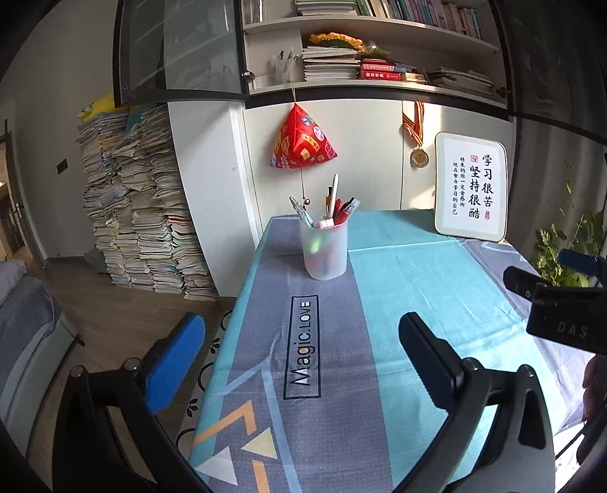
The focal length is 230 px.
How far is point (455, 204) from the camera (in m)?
0.433
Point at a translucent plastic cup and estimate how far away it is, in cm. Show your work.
Position in the image: (325, 247)
Edge pixels: (302, 250), (346, 250)
Apparent size = 346 - 302 = 44 px
Actual size: about 7.0 cm
Depth = focal length * actual size / apparent size = 230 * 7.0 / 44 = 36.6 cm
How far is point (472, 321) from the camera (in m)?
0.253
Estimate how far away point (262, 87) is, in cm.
62.3
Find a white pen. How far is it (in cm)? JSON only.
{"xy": [336, 177], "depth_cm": 35.0}
